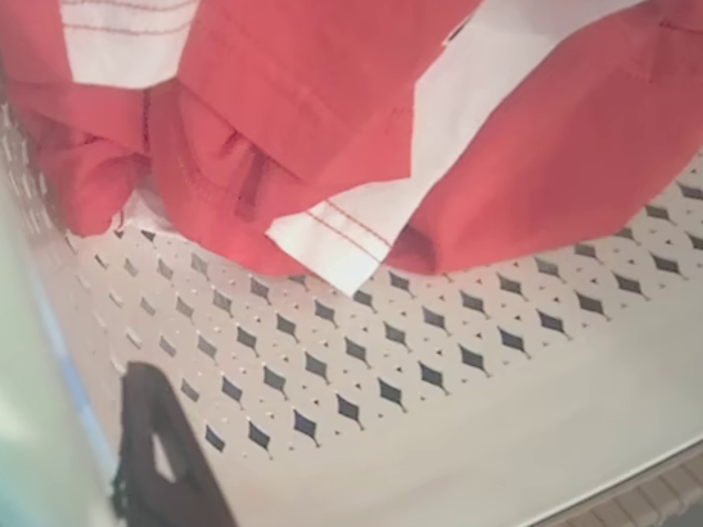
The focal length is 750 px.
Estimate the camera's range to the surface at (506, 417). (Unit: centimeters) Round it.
22 centimeters
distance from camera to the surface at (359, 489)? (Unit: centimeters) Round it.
19 centimeters
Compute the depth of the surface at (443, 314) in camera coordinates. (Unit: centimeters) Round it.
23 centimeters
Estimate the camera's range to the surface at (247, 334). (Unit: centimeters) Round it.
21 centimeters
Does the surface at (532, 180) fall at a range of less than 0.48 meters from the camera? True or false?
true
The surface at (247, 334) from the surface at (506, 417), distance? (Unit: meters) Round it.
0.07 meters
